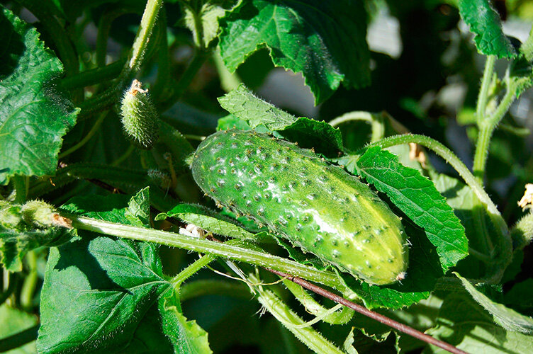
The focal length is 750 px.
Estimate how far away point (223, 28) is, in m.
0.379
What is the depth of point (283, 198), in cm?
31.8
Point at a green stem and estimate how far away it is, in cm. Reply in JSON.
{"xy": [207, 248], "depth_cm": 32.0}
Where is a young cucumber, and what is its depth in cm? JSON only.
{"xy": [304, 202], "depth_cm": 31.3}
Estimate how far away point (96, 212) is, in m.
0.340
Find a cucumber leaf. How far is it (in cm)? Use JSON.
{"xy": [417, 202], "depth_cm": 32.5}
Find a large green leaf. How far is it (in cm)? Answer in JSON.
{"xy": [278, 121], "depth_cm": 34.2}
